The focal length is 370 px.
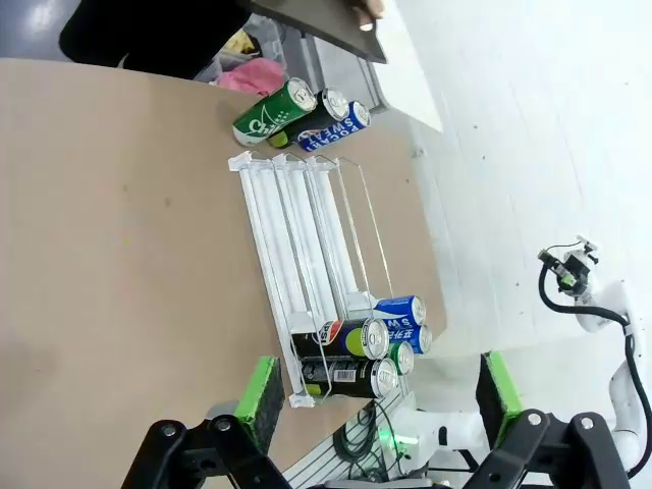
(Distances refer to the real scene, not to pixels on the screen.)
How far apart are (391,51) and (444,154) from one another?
83.0cm

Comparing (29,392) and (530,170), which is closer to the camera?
(29,392)

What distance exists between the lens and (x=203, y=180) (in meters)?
0.477

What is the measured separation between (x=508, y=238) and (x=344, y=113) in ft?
5.108

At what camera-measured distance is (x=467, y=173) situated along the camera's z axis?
1.876 metres

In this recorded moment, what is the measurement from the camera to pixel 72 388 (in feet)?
0.961

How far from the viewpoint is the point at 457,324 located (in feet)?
6.497

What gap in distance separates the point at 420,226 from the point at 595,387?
1.536 m

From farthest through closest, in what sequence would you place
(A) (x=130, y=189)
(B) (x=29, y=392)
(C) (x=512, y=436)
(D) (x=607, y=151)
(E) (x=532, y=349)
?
(E) (x=532, y=349)
(D) (x=607, y=151)
(A) (x=130, y=189)
(B) (x=29, y=392)
(C) (x=512, y=436)

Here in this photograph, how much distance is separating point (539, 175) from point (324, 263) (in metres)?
1.552

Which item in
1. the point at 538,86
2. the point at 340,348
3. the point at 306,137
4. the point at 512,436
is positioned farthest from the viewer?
the point at 538,86

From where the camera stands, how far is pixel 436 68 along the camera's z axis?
6.174 feet

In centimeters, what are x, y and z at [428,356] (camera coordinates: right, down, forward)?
(62.1, 64.4, 210.5)

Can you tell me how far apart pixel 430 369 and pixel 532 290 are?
2.536 ft

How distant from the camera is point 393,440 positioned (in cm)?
90.9

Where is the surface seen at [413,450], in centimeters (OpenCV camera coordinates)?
(24.3, 55.7, 89.8)

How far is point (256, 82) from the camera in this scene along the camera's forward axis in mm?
1636

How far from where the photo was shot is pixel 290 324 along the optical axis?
0.538m

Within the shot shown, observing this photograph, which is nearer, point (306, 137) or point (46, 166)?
point (46, 166)

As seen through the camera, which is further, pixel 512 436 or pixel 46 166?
pixel 46 166

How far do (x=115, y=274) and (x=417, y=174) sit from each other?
190.9cm

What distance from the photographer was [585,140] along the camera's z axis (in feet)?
4.899

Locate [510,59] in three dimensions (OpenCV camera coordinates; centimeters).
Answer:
(100.4, -102.2, 164.1)
